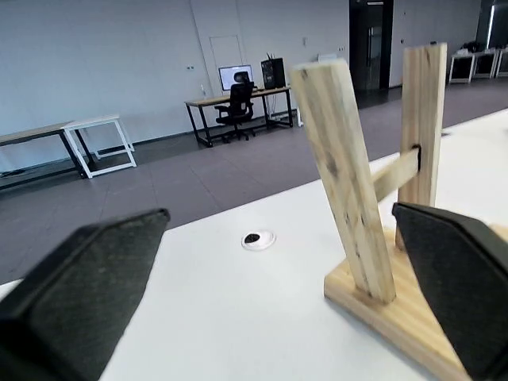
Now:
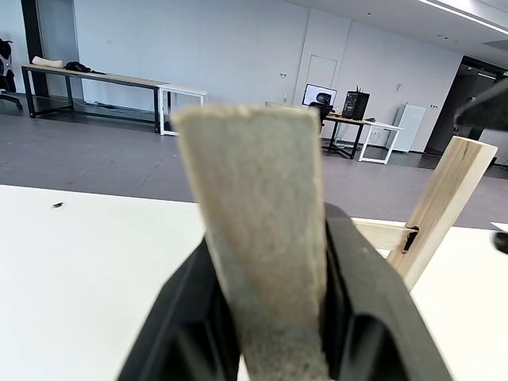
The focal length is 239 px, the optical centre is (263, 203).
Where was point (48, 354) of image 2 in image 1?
out of view
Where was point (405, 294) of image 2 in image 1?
on the gripper
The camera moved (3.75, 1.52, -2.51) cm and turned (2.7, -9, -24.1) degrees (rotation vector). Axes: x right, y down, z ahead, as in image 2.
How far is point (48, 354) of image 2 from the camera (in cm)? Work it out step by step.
In image 1: out of view, so can't triangulate
Depth ≈ 21.0 cm
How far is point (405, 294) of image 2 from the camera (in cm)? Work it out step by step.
In image 1: it moves with the camera, so can't triangulate
Depth ≈ 5.4 cm
